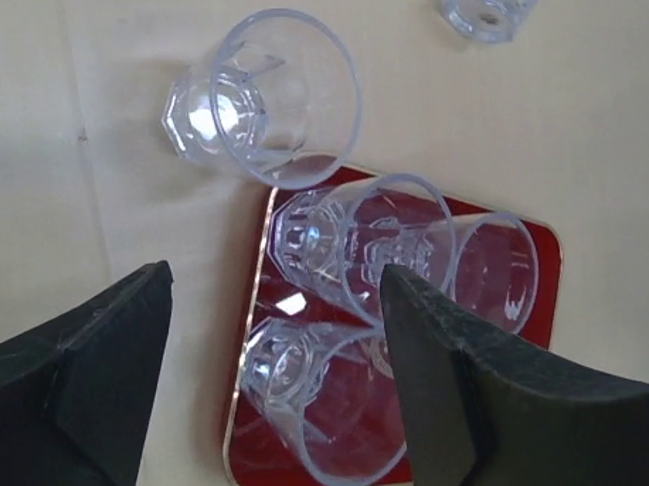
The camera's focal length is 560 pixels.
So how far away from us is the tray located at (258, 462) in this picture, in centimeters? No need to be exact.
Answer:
around 27 cm
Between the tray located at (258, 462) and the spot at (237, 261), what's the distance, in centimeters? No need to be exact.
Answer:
around 10 cm
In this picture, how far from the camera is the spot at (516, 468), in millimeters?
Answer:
around 65 mm
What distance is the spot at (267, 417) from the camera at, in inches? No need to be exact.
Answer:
around 11 in
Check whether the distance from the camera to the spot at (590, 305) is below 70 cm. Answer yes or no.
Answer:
yes
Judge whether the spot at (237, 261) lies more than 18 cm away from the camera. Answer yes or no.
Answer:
yes
